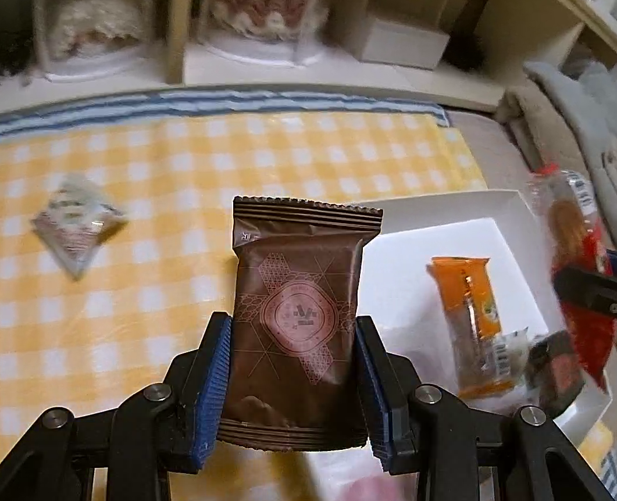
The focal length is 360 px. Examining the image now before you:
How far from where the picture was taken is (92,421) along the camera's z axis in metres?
0.066

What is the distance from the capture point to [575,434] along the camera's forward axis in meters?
0.268

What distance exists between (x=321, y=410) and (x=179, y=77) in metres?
0.346

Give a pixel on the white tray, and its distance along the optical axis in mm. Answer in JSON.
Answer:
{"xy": [441, 210], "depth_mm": 341}

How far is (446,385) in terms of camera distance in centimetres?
27.7

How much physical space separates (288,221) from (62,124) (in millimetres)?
303

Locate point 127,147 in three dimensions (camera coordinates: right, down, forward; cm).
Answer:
(-16.0, -9.0, 29.1)

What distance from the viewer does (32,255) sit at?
0.724 feet

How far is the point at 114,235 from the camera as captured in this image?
0.832 feet

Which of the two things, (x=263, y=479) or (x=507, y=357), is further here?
(x=507, y=357)

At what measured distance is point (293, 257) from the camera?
0.384 feet

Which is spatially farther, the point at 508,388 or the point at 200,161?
the point at 200,161

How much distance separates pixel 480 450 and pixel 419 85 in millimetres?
555

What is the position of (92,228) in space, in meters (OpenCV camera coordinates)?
(-0.160, -0.014, 0.242)

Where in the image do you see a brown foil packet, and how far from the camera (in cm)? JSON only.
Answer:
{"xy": [299, 326], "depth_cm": 10.9}

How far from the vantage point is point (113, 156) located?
0.929ft

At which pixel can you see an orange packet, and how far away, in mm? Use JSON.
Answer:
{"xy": [471, 321], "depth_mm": 291}

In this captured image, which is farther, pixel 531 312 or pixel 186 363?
pixel 531 312

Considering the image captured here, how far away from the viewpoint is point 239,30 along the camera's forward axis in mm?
391

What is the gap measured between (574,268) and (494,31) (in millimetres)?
765
